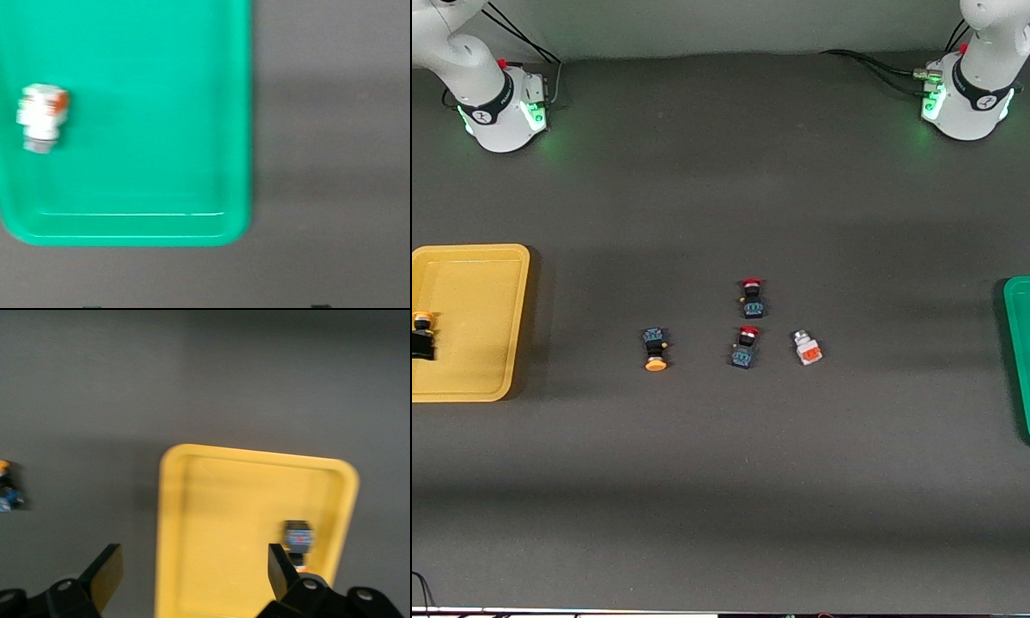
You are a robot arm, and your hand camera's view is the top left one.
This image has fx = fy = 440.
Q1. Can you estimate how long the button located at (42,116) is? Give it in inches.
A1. 2.6 in

